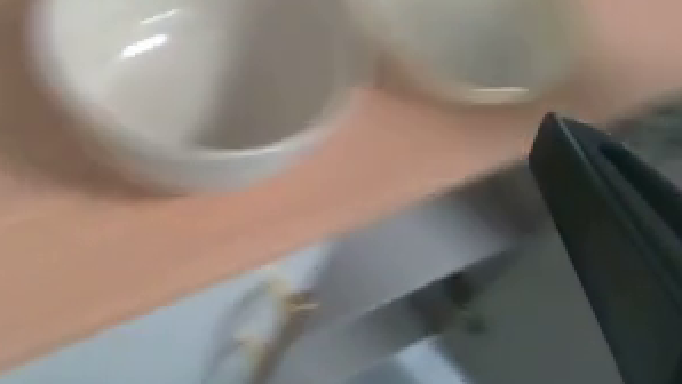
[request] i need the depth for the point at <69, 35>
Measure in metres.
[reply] 0.324 metres
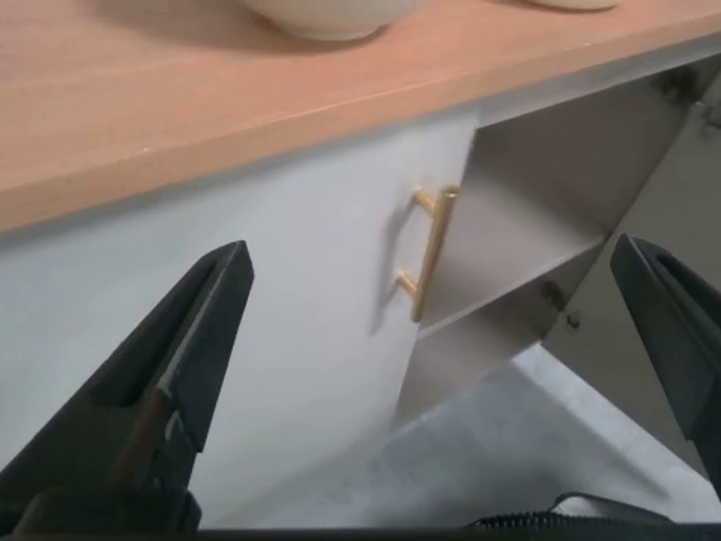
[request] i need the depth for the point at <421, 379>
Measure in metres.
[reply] 0.870 metres
